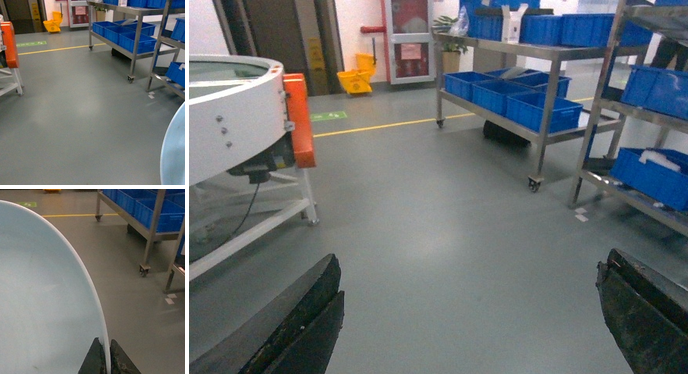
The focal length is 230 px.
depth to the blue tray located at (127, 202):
94.9 inches.
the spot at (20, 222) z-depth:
4.9 inches.
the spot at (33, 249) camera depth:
5.0 inches.
